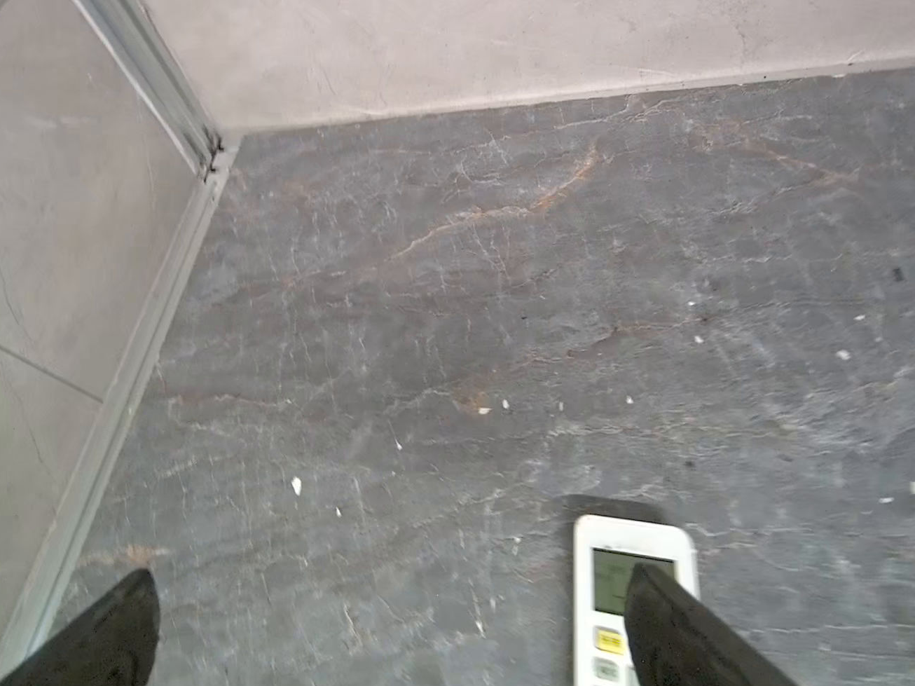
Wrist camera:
Question: To line the hand up with the remote control located at (606, 625), how far left or right, and how far up or down in m? Return JSON. Use signs: + is right and up.
Answer: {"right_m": 0.108, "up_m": -0.140}

Question: How far ahead along the tool axis is the remote control located at (606, 625) from the TCP in m? Return JSON.
Answer: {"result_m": 0.086}

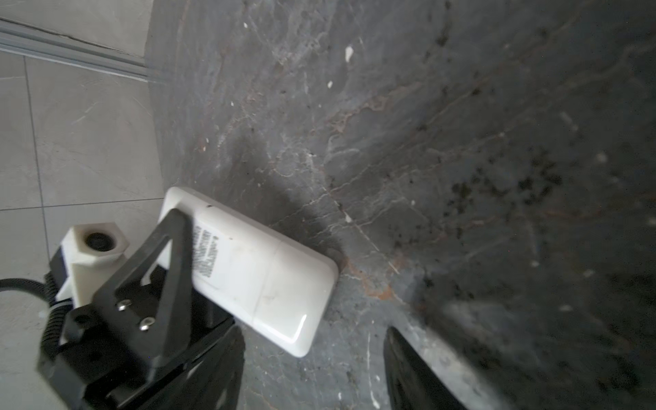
Question: How far ahead along the tool axis is the remote control located at (262, 273) from the TCP in m? Return JSON.
Answer: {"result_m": 0.039}

